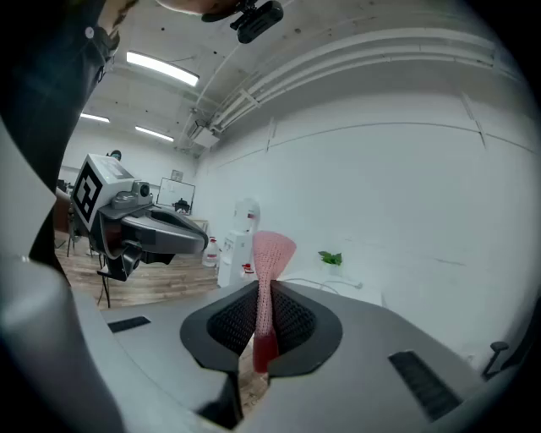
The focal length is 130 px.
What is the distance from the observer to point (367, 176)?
0.88 metres

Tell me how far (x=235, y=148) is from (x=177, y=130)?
2.47 meters

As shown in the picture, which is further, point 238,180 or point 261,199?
point 238,180

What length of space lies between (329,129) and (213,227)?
8.717ft

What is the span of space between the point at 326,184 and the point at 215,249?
210.4 cm

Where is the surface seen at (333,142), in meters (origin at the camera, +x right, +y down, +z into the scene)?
(0.637, -0.762, 1.099)

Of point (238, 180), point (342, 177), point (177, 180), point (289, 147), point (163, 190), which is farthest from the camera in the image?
point (177, 180)

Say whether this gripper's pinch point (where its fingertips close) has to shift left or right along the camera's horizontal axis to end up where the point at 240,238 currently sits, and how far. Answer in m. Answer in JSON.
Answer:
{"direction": "left", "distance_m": 0.357}

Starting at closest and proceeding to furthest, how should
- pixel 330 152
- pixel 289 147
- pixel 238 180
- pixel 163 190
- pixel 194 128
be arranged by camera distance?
pixel 330 152
pixel 289 147
pixel 238 180
pixel 194 128
pixel 163 190

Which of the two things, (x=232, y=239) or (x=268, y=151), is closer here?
(x=232, y=239)

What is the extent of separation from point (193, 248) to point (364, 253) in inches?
43.40

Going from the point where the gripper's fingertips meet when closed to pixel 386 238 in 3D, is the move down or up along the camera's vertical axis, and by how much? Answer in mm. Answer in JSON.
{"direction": "down", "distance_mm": 96}

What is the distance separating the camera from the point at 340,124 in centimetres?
105.6

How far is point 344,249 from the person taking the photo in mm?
955

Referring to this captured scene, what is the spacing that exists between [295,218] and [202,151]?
466.0 cm

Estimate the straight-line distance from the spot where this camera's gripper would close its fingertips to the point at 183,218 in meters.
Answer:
0.17

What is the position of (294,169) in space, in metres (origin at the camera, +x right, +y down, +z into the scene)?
(0.281, -0.557, 1.391)

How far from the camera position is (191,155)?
167.80 inches

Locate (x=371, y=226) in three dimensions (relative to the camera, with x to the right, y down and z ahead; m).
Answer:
(0.778, 0.058, 0.833)

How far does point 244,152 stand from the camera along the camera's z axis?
2.17 meters

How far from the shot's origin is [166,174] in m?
3.76

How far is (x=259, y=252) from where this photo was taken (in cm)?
11.7

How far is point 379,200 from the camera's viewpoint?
80.7 cm

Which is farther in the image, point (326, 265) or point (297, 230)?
point (297, 230)

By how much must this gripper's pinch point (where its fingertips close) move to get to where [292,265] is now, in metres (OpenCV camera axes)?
(0.235, 0.426, 1.161)

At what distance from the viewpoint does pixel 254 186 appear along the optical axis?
184.6 cm

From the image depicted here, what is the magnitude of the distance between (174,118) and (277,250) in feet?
14.54
